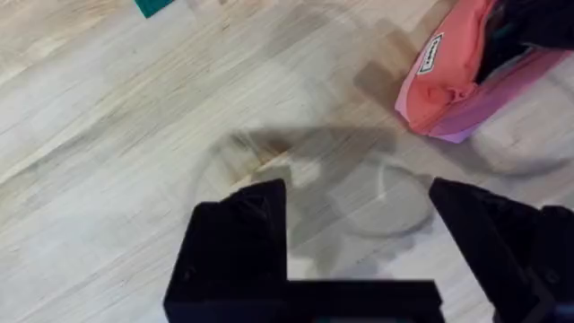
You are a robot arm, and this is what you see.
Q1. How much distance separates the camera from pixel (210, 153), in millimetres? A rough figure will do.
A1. ~350 mm

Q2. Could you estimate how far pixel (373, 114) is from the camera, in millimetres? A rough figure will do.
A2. ~343 mm

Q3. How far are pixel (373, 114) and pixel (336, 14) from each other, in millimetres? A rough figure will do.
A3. ~112 mm

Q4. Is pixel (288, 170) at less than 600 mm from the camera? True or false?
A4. true

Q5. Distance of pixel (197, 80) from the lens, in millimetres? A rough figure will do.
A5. ~351 mm

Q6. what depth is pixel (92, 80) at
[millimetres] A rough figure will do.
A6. ~355 mm

